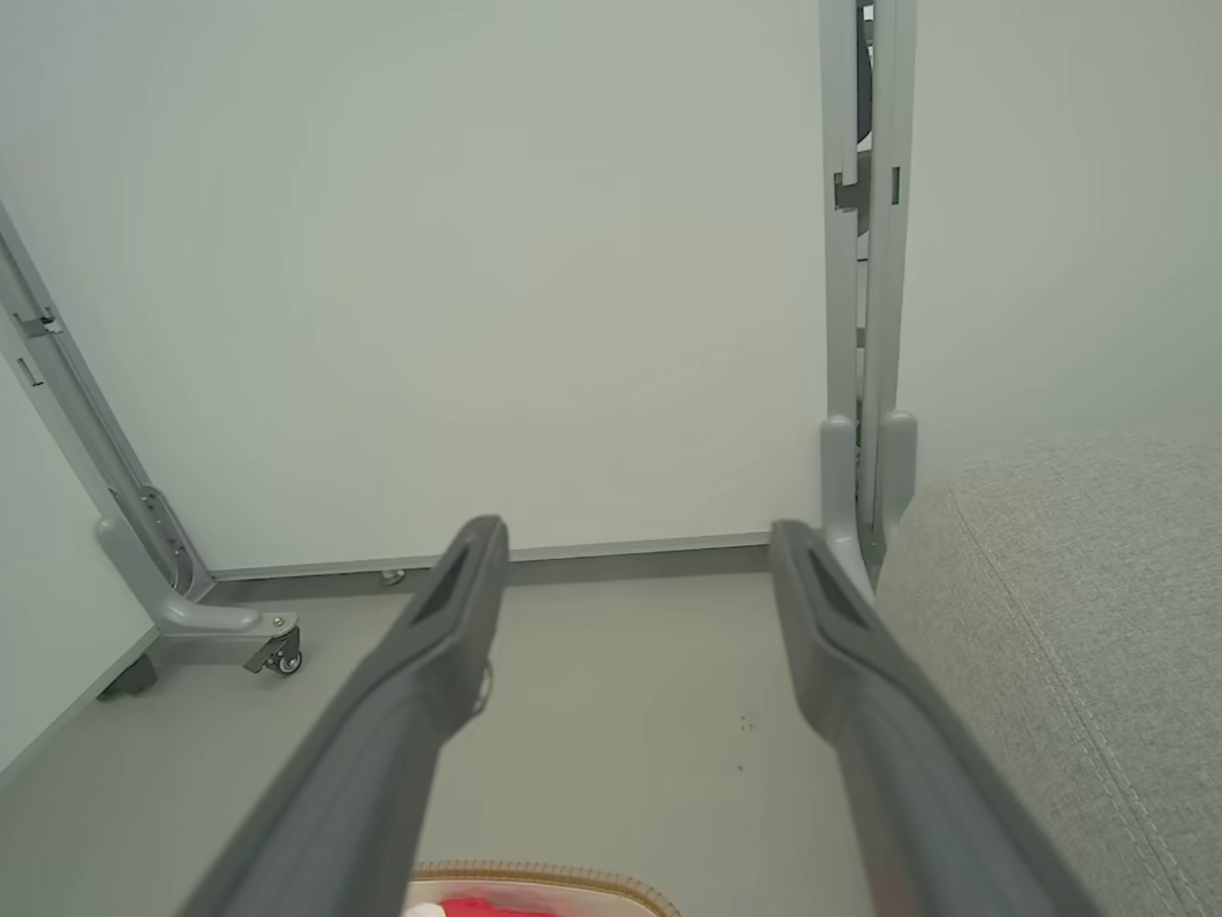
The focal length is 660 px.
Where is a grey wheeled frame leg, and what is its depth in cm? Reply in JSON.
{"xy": [186, 621], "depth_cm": 89.2}
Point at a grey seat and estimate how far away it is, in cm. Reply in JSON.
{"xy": [1179, 601], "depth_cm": 30.1}
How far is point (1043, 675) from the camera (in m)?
0.312
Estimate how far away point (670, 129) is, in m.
0.653
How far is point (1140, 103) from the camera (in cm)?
58.6
